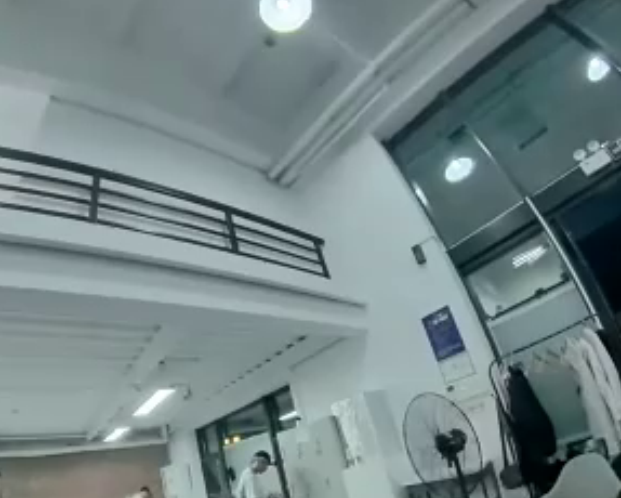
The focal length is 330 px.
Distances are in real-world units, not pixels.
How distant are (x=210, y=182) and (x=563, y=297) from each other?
413.7 centimetres

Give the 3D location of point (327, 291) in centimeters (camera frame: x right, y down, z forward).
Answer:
(19.4, 45.2, 357.7)

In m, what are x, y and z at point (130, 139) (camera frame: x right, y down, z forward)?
(-2.081, -1.412, 3.660)

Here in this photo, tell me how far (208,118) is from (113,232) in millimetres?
3088

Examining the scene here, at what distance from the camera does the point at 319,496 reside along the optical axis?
121.64 inches

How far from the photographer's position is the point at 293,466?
11.359 feet

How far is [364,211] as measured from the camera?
175.25 inches

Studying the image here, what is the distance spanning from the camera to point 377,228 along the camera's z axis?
423.4 centimetres

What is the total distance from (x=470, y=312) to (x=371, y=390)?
135.1cm

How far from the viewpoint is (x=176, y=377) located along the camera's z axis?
4211 millimetres

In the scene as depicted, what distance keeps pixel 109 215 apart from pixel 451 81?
4439 millimetres

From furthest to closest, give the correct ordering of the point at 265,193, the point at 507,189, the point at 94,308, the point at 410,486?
1. the point at 265,193
2. the point at 507,189
3. the point at 410,486
4. the point at 94,308

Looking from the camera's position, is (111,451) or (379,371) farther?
(111,451)

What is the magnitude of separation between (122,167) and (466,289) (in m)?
3.967

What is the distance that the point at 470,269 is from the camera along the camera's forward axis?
366.0 centimetres

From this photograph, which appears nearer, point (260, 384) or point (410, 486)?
point (410, 486)

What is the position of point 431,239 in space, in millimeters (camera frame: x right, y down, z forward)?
(1357, -141, 3719)

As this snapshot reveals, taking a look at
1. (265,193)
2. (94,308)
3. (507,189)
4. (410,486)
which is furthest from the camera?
(265,193)

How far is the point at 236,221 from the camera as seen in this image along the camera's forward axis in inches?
150.92

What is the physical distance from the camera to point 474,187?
3.885 m

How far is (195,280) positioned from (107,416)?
3.780 m

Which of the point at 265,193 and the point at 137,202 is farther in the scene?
the point at 265,193

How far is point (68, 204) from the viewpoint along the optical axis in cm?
244.6
